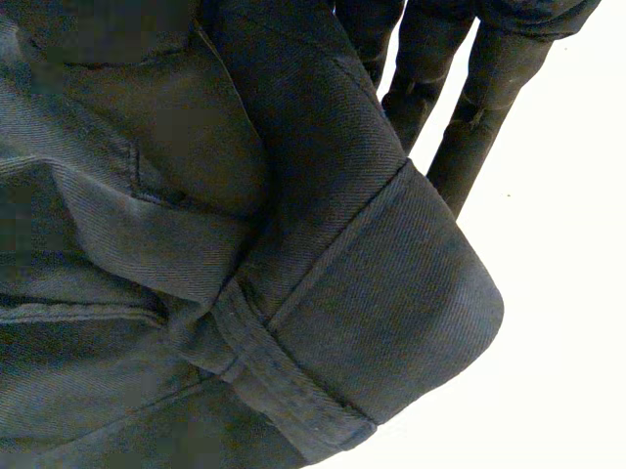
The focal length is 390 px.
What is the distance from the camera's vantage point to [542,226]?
0.541m

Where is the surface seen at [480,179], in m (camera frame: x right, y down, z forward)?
(0.254, -0.077, 0.569)

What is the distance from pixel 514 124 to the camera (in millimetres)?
532

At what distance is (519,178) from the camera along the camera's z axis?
0.543 m

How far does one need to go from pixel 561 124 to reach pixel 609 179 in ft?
0.302

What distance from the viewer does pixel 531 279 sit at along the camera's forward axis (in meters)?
0.532

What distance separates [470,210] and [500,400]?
1.052 feet

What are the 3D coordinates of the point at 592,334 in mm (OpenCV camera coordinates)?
(332, 121, 448)

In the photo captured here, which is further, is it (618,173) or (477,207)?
(477,207)

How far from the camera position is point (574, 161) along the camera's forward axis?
1.661 ft

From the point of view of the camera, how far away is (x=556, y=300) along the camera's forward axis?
49.9 centimetres

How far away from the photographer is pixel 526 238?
21.82 inches

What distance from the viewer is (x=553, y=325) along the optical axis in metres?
0.419

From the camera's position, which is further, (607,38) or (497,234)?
(497,234)

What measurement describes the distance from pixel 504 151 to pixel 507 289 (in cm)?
20.9

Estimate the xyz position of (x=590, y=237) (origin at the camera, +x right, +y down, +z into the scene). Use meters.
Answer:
(0.379, 0.009, 0.515)

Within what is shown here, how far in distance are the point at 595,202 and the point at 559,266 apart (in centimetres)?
9.7

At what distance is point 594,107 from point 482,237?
21.8cm

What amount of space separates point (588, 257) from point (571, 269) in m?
0.026

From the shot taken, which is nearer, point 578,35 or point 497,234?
point 578,35

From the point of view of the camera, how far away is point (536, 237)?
1.796 ft
